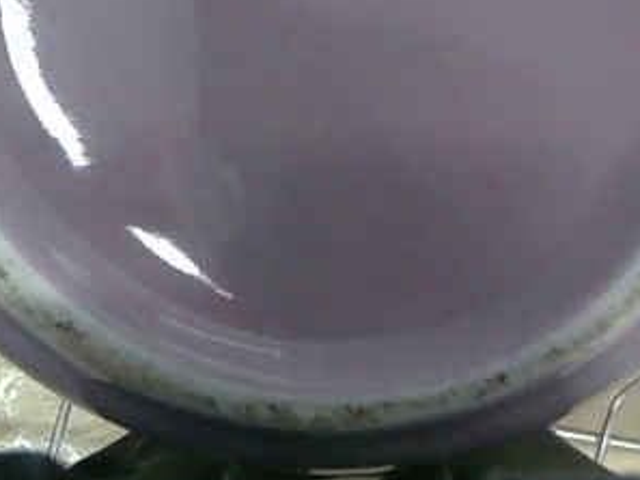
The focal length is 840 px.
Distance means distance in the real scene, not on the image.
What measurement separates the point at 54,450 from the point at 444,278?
0.160 meters

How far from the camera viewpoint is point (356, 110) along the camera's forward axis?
7.7 cm

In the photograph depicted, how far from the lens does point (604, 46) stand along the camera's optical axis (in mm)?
73

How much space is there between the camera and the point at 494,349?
73 mm

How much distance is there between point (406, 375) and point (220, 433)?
1.7 cm

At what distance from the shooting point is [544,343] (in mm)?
72

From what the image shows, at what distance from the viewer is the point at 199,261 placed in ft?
0.259

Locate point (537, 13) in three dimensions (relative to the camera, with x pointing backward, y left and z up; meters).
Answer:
(-0.074, -0.020, 0.021)

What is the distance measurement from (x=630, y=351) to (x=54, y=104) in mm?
56

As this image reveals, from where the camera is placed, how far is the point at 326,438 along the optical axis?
0.075 metres

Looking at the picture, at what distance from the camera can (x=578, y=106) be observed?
74mm

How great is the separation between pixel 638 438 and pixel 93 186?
212 mm

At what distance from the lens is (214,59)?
78 millimetres

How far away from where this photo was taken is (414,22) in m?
0.075

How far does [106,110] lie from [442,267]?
34mm

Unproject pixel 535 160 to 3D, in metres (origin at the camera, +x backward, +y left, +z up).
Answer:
(-0.075, -0.020, 0.007)

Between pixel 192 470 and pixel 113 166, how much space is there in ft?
0.092

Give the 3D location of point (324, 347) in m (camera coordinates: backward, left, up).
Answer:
(-0.078, -0.001, -0.010)
